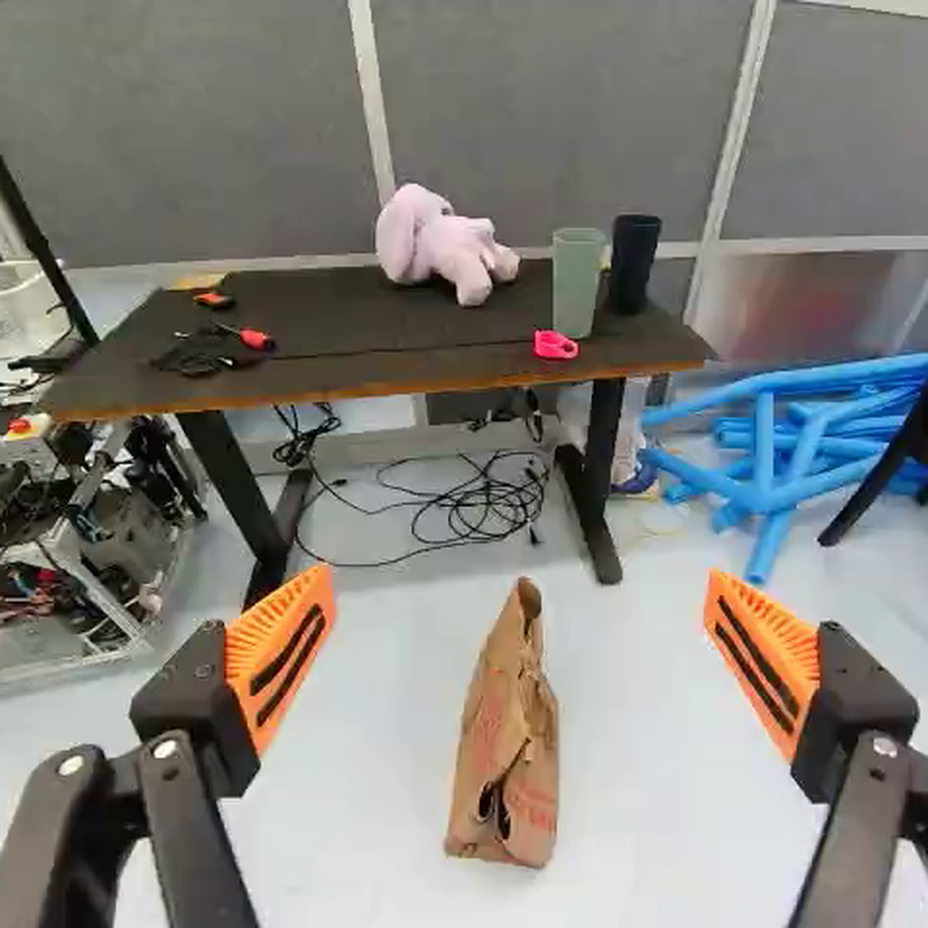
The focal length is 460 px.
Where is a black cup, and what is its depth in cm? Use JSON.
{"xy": [631, 263], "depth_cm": 88.6}
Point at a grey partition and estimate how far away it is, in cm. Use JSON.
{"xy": [561, 115], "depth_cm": 105.5}
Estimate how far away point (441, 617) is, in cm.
115.5
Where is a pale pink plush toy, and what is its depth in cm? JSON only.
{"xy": [443, 248], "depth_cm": 96.0}
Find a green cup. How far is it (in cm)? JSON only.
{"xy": [577, 283], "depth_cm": 78.7}
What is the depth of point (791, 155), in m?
1.184
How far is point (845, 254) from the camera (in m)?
1.393
